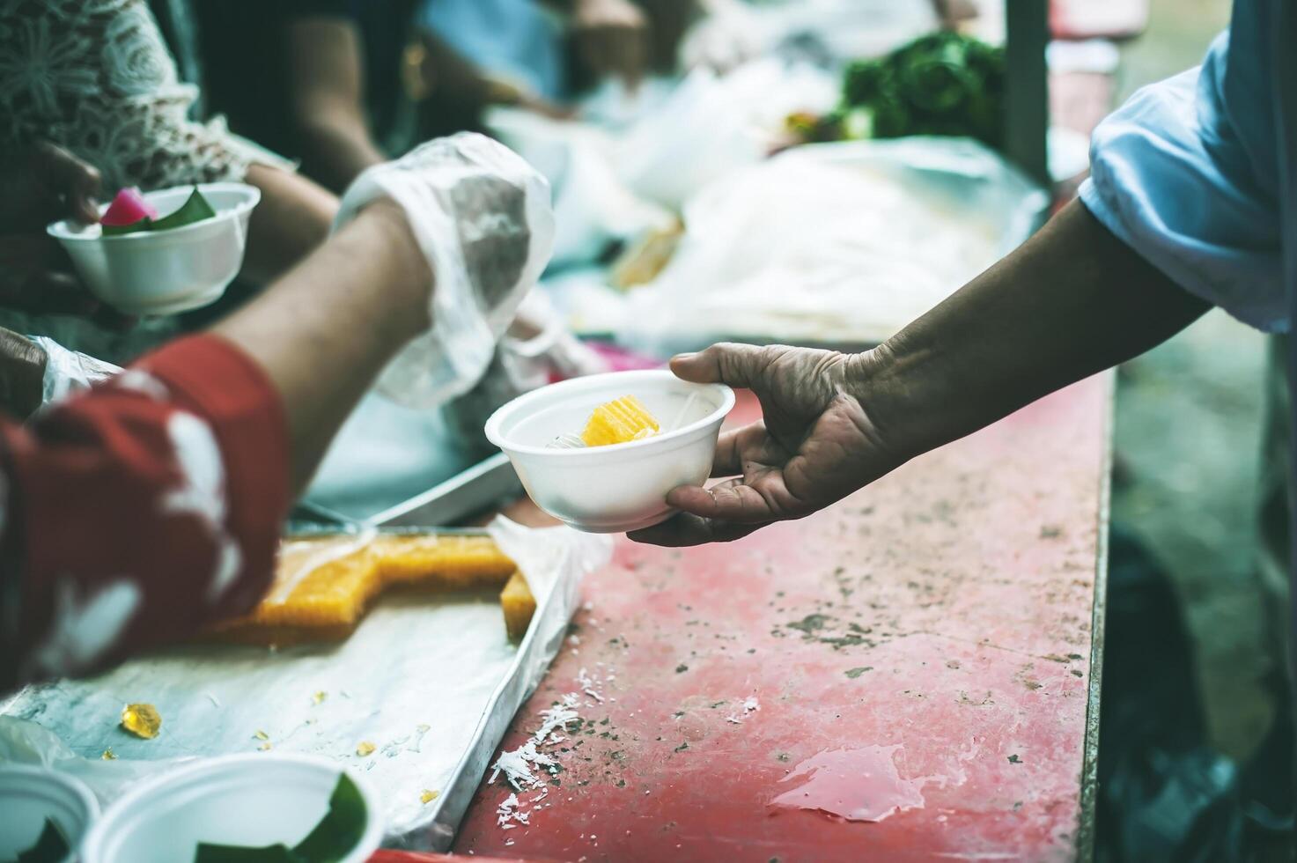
Q1. Jaw opening for the white foam bowl at [614, 466]? Answer in a sentence.
A1. My estimate is 4.3 inches.

Q2. how wide would u say the plastic glove at [463, 254] is
Answer in a sentence.
A2. That'd be about 5.8 inches.

Q3. camera to the plastic glove at [463, 254] distance pls
Tell me briefly.
A3. Roughly 30.2 inches.

